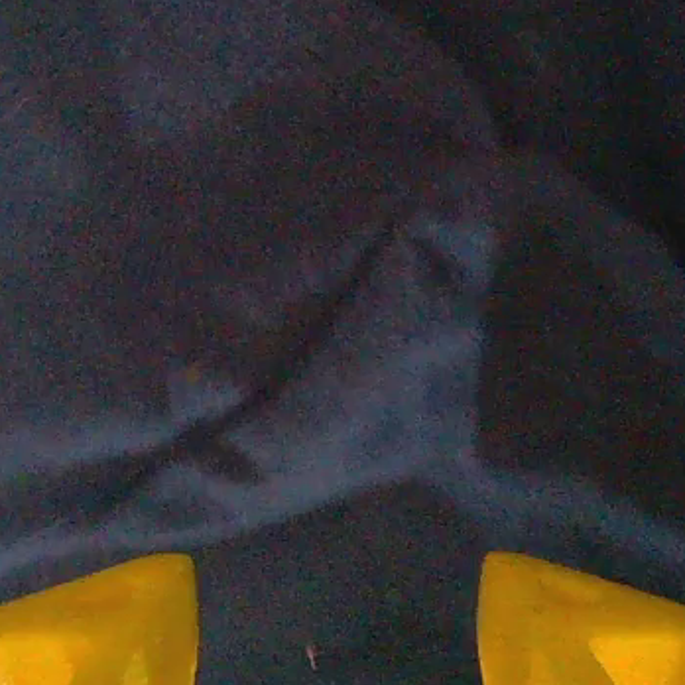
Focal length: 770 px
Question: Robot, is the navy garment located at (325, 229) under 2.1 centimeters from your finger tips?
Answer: No

